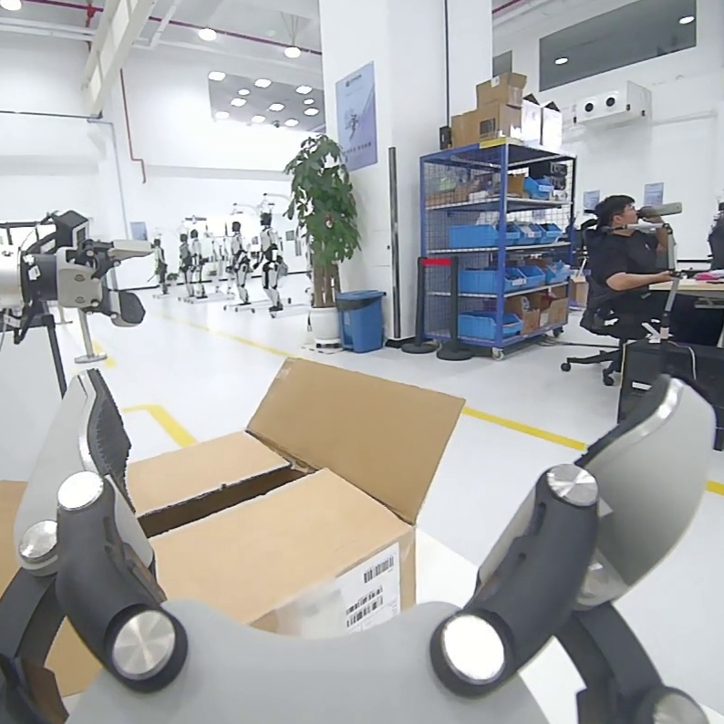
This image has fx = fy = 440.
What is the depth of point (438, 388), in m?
2.848
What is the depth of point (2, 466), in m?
0.970
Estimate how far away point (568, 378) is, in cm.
287.9
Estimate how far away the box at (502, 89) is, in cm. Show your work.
Physical size ≈ 28.9 cm
Endpoints: (476, 91), (523, 89)
Size in the image = √((523 − 476)² + (91 − 89)²) = 47 px
Distance from the camera = focal length × physical size ÷ size in the image = 440 × 28.9 ÷ 47 = 270.6 cm
